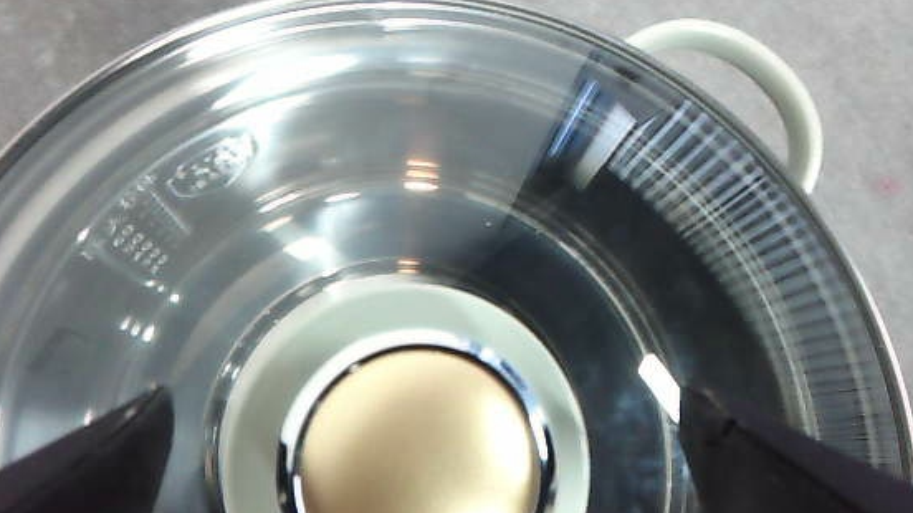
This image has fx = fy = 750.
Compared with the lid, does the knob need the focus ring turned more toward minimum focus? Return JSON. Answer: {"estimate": "yes"}
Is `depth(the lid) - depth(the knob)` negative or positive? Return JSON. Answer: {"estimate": "positive"}
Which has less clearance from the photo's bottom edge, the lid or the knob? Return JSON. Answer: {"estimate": "the knob"}
